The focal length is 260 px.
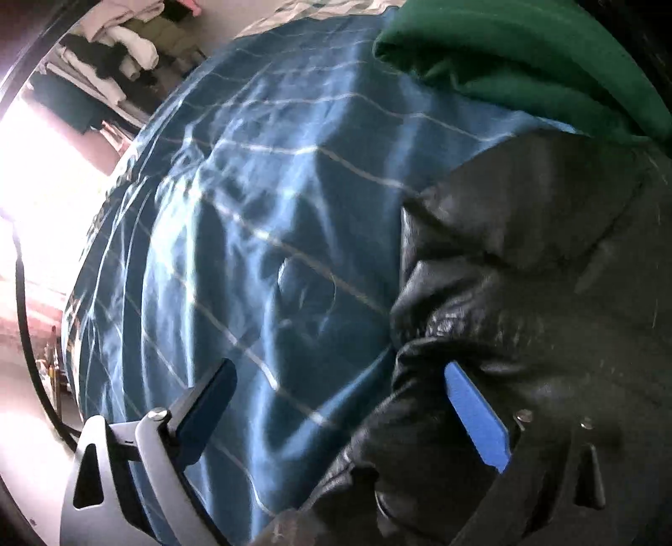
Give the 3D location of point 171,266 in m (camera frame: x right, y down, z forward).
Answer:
(-0.149, -0.014, 0.195)

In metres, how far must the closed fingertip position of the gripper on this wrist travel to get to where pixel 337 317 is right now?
0.017

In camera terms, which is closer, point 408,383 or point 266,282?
point 408,383

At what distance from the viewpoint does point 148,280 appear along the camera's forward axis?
0.673 feet

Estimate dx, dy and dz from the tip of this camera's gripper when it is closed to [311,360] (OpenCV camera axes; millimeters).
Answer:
(-14, 7, 2)

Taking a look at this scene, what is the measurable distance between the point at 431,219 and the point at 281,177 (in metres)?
0.114

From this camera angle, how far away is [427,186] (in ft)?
0.451

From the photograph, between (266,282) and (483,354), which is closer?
(483,354)

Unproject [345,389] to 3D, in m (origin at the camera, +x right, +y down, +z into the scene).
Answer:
(0.004, 0.056, 0.125)

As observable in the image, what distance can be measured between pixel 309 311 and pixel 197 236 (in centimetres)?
12.4

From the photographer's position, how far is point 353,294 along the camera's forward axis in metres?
0.136

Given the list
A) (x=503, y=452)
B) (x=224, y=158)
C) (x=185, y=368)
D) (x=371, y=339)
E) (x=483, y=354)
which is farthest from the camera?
(x=224, y=158)

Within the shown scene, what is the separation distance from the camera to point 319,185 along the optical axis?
160mm

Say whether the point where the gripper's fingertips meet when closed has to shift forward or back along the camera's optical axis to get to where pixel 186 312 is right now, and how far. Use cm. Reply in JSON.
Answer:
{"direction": "forward", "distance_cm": 4.1}

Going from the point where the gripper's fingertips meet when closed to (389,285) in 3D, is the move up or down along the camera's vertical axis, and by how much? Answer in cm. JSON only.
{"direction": "up", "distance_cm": 3.3}

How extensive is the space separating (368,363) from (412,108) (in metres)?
0.182

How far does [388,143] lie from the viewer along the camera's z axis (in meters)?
0.154

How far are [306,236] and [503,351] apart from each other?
12.4 centimetres

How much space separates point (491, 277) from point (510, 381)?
1.89 inches

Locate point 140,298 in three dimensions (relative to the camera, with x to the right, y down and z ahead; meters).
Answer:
(-0.203, 0.017, 0.205)

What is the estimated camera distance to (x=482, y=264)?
10.8 cm

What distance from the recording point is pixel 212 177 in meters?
0.211

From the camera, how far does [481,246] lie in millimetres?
111

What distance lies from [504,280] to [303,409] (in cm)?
12.1

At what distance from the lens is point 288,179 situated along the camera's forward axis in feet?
0.563

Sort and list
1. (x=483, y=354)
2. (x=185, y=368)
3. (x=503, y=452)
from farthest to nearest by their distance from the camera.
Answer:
1. (x=185, y=368)
2. (x=483, y=354)
3. (x=503, y=452)
